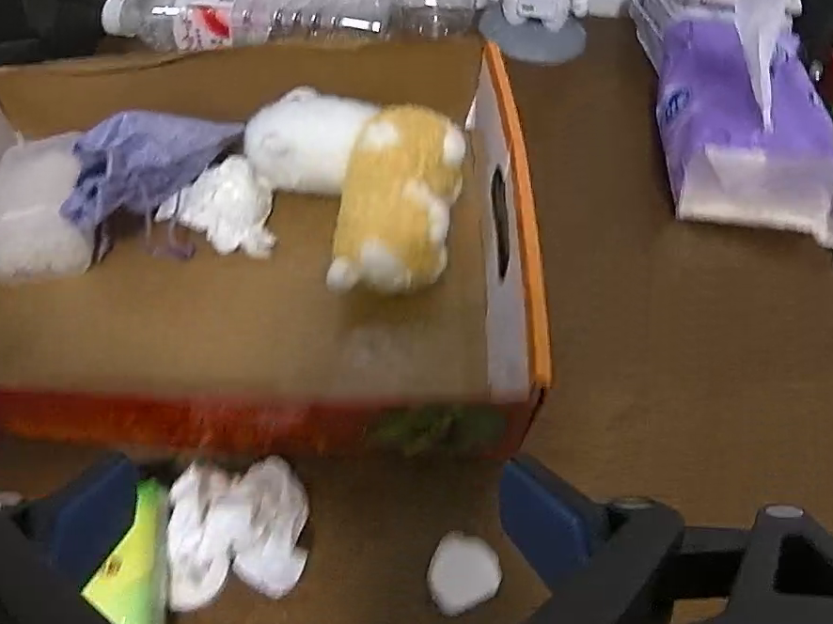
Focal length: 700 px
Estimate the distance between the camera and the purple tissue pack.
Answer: About 32.6 cm.
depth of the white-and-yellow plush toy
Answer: About 33.5 cm.
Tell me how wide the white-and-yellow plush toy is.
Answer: About 5.5 cm.
